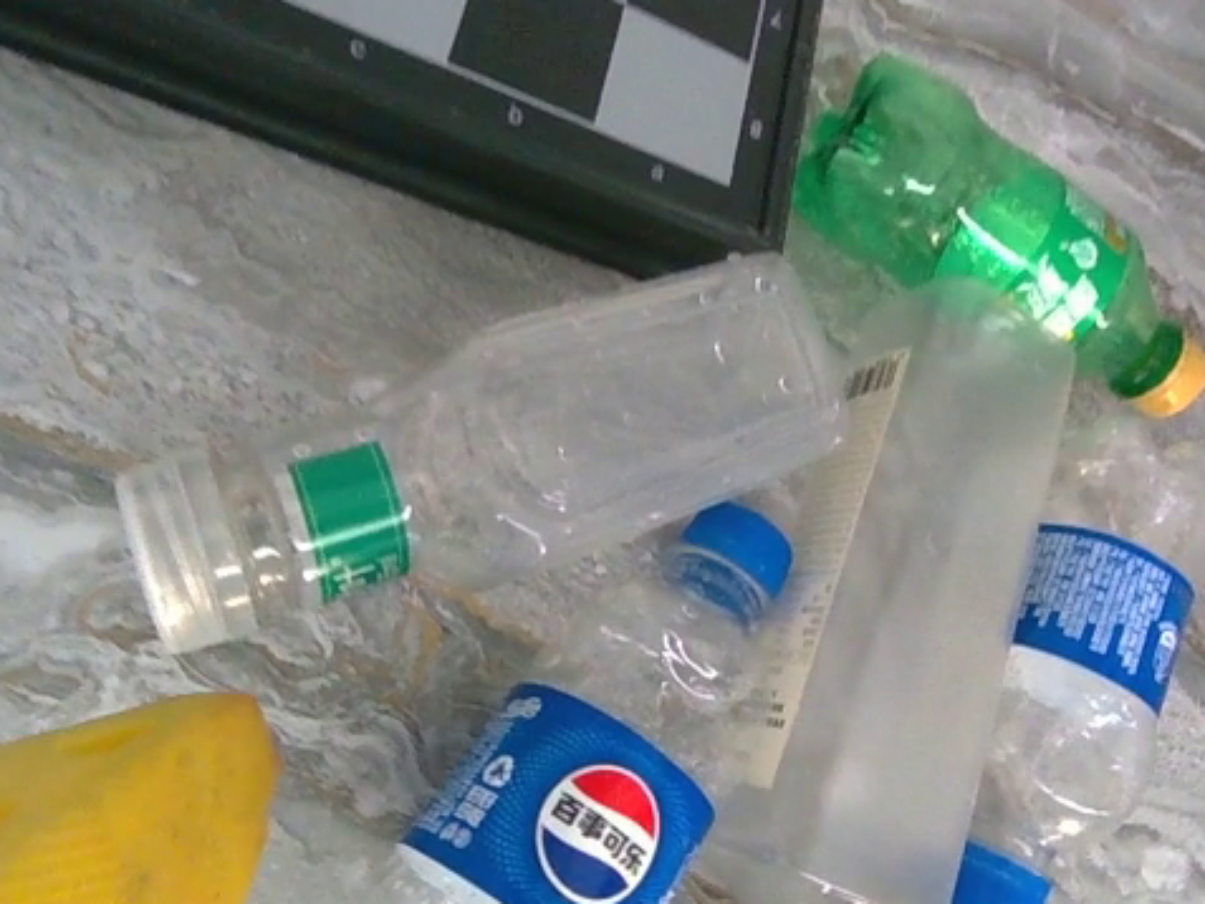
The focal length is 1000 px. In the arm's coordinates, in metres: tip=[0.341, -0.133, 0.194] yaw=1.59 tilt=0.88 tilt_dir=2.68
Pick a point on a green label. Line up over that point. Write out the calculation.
Green label: pixel (354, 511)
Going straight down, the gripper lands at: (396, 707)
Error right in the picture ≈ -0.021 m
Error up in the picture ≈ 0.039 m
Picture right, in the arm's axes = (cos(yaw), sin(yaw)) = (cos(1.59), sin(1.59)) = (-0.019, 1.000)
Picture up, in the arm's axes = (-sin(yaw), cos(yaw)) = (-1.000, -0.019)
Move = error right × picture right + error up × picture up = -0.021 × (-0.019, 1.000) + 0.039 × (-1.000, -0.019) = (-0.039, -0.022) m
Goal = tip + move = (0.341, -0.133) + (-0.039, -0.022) = (0.302, -0.155) m
Distance to move = √((-0.039)² + (-0.022)²) = 0.045 m
Lined up already (within 0.02 m)? 0.045 ≥ 0.02, so no
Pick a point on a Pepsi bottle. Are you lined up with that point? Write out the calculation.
Pepsi bottle: pixel (539, 864)
Going straight down, the gripper lands at: (396, 707)
Error right in the picture ≈ 0.019 m
Error up in the picture ≈ -0.029 m
Picture right, in the arm's axes = (cos(yaw), sin(yaw)) = (cos(1.59), sin(1.59)) = (-0.019, 1.000)
Picture up, in the arm's axes = (-sin(yaw), cos(yaw)) = (-1.000, -0.019)
Move = error right × picture right + error up × picture up = 0.019 × (-0.019, 1.000) + (-0.029) × (-1.000, -0.019) = (0.029, 0.020) m
Goal = tip + move = (0.341, -0.133) + (0.029, 0.020) = (0.370, -0.113) m
Distance to move = √(0.029² + 0.020²) = 0.035 m
Lined up (within 0.02 m)? 0.035 ≥ 0.02, so no
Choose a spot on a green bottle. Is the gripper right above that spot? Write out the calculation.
Green bottle: pixel (910, 183)
Going straight down, the gripper lands at: (396, 707)
Error right in the picture ≈ 0.125 m
Error up in the picture ≈ 0.148 m
Picture right, in the arm's axes = (cos(yaw), sin(yaw)) = (cos(1.59), sin(1.59)) = (-0.019, 1.000)
Picture up, in the arm's axes = (-sin(yaw), cos(yaw)) = (-1.000, -0.019)
Move = error right × picture right + error up × picture up = 0.125 × (-0.019, 1.000) + 0.148 × (-1.000, -0.019) = (-0.150, 0.122) m
Goal = tip + move = (0.341, -0.133) + (-0.150, 0.122) = (0.191, -0.011) m
Distance to move = √((-0.150)² + 0.122²) = 0.193 m
Lined up (within 0.02 m)? 0.193 ≥ 0.02, so no
